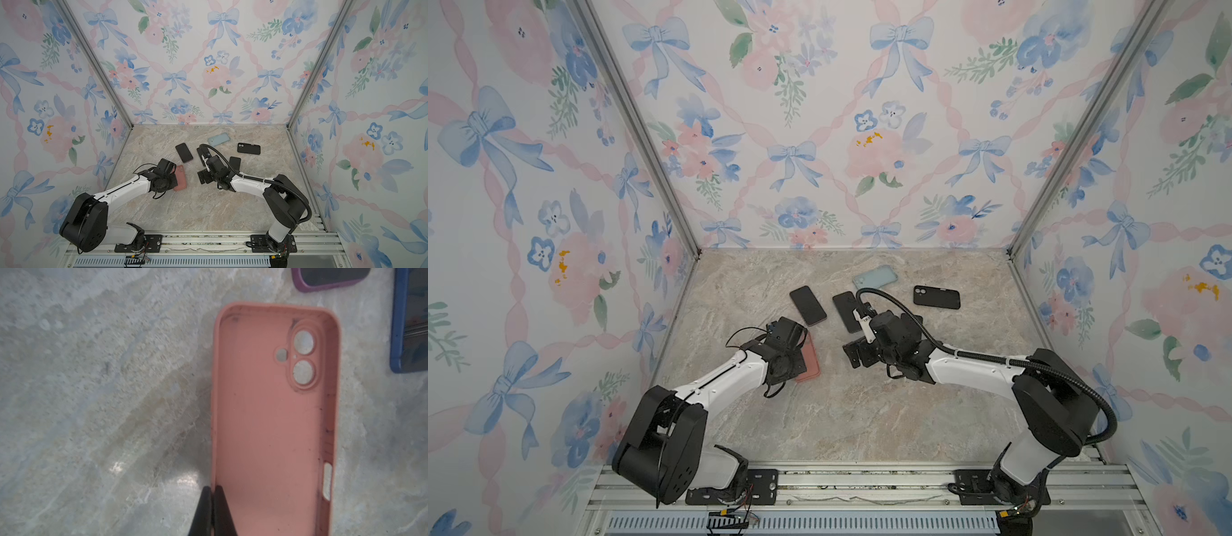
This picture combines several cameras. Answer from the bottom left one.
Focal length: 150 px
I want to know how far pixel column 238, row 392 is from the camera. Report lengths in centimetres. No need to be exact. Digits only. 9
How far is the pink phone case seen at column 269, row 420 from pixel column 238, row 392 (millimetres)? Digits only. 26
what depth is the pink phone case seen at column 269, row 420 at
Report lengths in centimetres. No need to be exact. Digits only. 10
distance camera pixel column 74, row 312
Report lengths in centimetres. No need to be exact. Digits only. 10
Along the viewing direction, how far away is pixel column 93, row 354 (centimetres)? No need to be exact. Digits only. 10
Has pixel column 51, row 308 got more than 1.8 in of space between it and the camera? Yes.
